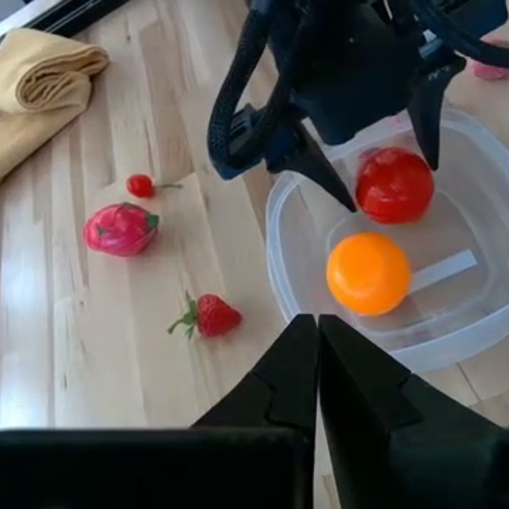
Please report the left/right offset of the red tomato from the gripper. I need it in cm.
6 centimeters to the right.
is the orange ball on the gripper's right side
Yes.
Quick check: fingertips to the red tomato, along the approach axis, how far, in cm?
Around 20 centimeters.
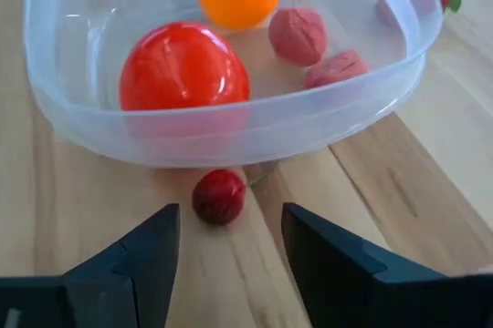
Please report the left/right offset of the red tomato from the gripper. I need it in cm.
2 centimeters to the left.
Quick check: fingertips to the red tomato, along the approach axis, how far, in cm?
Around 2 centimeters.
